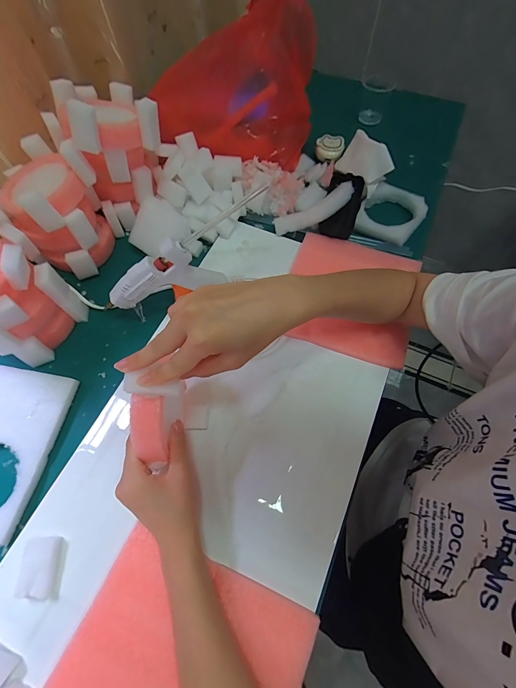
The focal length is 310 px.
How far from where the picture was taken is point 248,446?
34.8 centimetres

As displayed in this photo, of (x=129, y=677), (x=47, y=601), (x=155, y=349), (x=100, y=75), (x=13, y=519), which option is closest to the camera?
(x=155, y=349)

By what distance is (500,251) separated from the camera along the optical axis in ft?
4.055

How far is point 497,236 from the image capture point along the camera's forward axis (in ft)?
3.807

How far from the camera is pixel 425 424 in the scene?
19.96 inches

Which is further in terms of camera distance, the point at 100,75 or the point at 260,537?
the point at 100,75

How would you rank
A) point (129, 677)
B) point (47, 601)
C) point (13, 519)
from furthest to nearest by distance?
1. point (13, 519)
2. point (47, 601)
3. point (129, 677)

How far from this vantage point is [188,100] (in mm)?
497

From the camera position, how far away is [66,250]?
0.429 metres

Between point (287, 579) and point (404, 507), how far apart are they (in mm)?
178

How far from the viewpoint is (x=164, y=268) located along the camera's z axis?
363 millimetres

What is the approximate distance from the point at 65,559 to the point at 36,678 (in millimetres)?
89

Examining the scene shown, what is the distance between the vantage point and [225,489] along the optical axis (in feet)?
1.070

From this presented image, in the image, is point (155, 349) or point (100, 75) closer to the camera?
point (155, 349)

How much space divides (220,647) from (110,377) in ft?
0.984

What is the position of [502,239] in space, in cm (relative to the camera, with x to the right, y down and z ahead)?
(92.4, -39.4, 116.6)

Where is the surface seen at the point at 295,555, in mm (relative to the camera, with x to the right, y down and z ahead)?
(37, 213, 300)

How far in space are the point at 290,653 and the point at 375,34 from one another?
1282mm

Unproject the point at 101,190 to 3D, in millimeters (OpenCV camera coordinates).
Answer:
(-225, -220, 450)

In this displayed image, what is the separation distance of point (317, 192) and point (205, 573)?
0.530 meters

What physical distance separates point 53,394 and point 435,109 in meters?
0.853

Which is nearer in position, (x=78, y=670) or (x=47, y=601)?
(x=78, y=670)

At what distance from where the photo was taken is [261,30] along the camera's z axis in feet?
1.299
